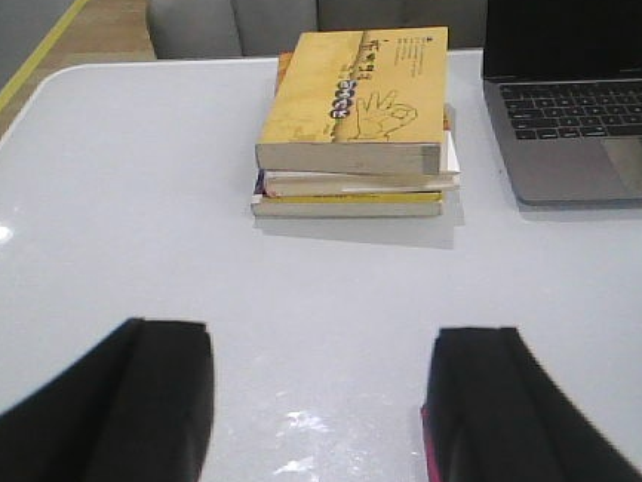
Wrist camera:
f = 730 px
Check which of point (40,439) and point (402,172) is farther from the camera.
point (402,172)
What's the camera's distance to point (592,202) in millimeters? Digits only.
576
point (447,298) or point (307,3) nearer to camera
point (447,298)
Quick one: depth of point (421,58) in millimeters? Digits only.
647
